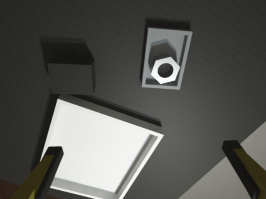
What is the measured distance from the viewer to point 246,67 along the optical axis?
1.038 ft

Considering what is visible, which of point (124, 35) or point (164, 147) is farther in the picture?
point (164, 147)

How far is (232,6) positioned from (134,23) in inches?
5.46

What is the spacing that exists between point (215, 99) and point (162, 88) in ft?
0.34

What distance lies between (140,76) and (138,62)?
0.078ft

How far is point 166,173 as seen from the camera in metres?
0.44

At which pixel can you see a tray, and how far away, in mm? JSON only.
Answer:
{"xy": [162, 46], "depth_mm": 295}

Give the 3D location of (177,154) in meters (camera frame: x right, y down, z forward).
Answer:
(0.094, 0.116, 0.410)

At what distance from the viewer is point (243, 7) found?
0.27 metres

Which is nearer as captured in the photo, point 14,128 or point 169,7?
point 169,7

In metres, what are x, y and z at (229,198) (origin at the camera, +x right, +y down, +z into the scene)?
(0.773, 0.789, 1.545)

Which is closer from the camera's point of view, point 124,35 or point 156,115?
point 124,35

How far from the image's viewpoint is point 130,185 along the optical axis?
0.42 metres

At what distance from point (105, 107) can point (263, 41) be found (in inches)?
10.79

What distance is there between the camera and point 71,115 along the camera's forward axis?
0.35 metres

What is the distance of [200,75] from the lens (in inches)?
12.71

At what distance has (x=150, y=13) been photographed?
0.903 feet

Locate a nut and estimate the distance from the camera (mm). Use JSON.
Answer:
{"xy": [167, 74], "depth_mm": 305}

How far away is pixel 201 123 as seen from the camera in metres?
0.37
